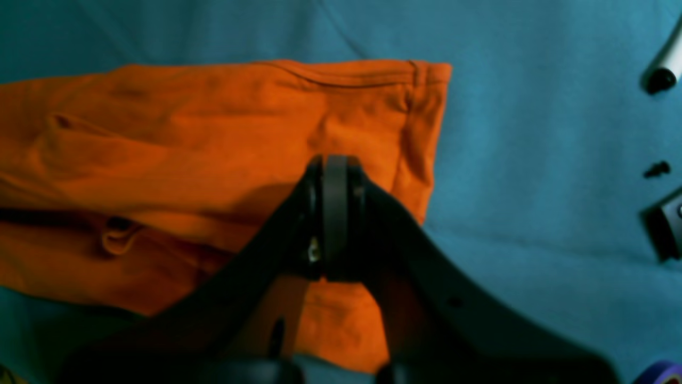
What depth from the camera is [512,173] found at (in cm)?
19.3

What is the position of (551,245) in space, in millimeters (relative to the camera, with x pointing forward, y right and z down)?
(190, 137, 34)

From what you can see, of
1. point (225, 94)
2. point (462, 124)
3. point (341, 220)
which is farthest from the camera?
point (462, 124)

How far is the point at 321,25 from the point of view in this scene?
20.5 centimetres

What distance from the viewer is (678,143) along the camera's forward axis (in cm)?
19.3

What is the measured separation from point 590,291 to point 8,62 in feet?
1.420

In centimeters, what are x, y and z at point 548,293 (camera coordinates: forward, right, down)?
(18.8, 13.4, 6.5)

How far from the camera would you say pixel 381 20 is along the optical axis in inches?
8.00

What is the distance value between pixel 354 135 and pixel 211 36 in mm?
132

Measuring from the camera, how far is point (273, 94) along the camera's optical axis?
16.6cm

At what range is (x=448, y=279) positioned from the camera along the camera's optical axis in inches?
2.44

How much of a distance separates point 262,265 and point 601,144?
9.29 inches

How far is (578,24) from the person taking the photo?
0.200 metres

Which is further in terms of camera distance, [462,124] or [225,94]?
[462,124]

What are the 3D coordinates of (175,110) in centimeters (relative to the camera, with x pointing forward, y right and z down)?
(16.0, -9.1, -4.5)

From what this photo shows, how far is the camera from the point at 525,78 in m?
0.198

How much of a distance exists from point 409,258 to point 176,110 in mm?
153

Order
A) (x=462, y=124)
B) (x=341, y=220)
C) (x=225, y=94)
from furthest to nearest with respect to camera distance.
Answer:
(x=462, y=124) → (x=225, y=94) → (x=341, y=220)

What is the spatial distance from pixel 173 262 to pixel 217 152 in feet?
0.225

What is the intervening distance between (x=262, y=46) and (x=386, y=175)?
12.9cm

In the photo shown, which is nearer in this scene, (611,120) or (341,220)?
(341,220)

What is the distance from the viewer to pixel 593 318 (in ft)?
0.611

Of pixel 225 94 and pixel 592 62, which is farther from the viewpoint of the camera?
pixel 592 62
